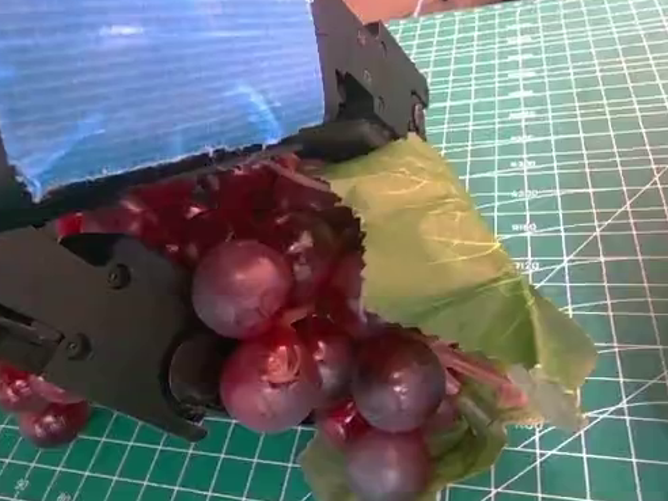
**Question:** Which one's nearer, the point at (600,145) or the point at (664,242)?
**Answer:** the point at (664,242)

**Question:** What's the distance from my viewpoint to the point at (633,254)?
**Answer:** 5.9 inches

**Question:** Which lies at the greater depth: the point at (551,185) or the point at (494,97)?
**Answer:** the point at (494,97)

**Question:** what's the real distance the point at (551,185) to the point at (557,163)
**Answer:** 0.5 inches

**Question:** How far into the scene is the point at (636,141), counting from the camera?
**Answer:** 7.2 inches

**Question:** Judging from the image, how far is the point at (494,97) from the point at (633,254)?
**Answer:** 3.9 inches

